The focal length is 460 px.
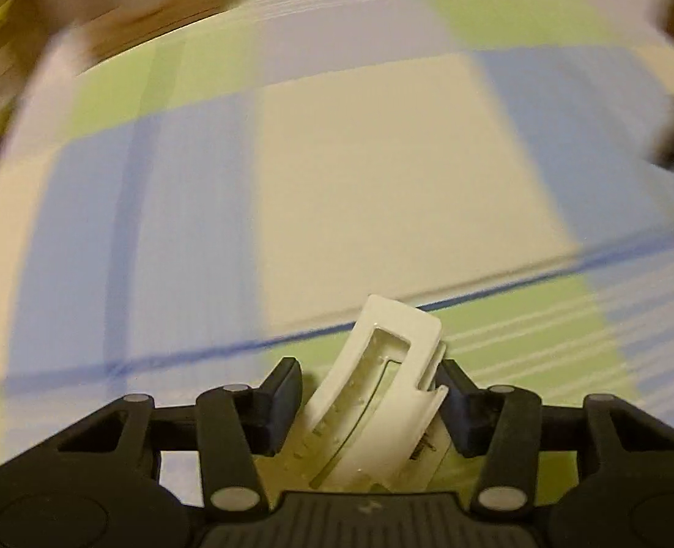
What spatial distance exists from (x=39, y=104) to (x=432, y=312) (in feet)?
1.161

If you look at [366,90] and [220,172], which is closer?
[220,172]

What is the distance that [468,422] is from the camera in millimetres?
104

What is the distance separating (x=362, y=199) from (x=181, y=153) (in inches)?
4.51

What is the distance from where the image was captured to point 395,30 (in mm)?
297

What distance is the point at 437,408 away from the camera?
0.448ft

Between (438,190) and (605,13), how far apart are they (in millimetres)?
279

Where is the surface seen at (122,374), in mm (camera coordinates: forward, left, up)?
(187, 98, -46)

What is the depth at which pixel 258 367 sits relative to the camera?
0.605ft

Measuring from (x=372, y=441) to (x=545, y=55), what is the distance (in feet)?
0.927

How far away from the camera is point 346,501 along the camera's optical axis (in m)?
0.063

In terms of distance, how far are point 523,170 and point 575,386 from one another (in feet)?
0.382

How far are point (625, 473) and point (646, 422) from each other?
22mm

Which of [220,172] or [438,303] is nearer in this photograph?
[438,303]

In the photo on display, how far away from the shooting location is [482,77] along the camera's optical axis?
0.262 m

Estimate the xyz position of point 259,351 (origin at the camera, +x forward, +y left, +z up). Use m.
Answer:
(0.188, 0.033, -0.032)

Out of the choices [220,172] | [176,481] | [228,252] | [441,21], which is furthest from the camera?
[441,21]

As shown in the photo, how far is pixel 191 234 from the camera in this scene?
222 millimetres

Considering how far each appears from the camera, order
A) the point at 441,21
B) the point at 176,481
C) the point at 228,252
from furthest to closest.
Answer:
the point at 441,21
the point at 228,252
the point at 176,481

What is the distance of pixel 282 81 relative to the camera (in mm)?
277

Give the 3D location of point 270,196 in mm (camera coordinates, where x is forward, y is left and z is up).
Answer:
(229, 34, 39)

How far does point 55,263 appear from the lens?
22.2 centimetres

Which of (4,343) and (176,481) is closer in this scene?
(176,481)
